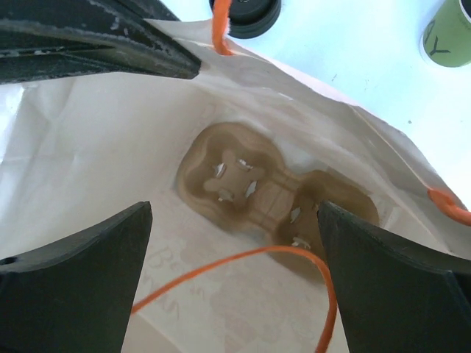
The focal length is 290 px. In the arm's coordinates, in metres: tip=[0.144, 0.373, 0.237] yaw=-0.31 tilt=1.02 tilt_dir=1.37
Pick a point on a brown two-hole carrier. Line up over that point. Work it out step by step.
Brown two-hole carrier: pixel (272, 193)
Going straight down, the gripper lands at: (265, 207)
Offset right in the picture ≈ 0.008 m
Offset up in the picture ≈ 0.017 m
Picture right, in the arm's axes = (cos(yaw), sin(yaw)) = (cos(-0.31), sin(-0.31)) = (0.952, -0.305)
Picture up, in the arm's axes = (-sin(yaw), cos(yaw)) = (0.305, 0.952)
Move = offset right * picture right + offset up * picture up = 0.008 * (0.952, -0.305) + 0.017 * (0.305, 0.952) = (0.013, 0.014) m
New position = tip + move = (0.144, 0.373) + (0.013, 0.014) = (0.157, 0.387) m
Length of the move = sqrt(0.013^2 + 0.014^2) = 0.019 m
Lined up before the move (within 0.02 m)? 0.019 < 0.02, so yes
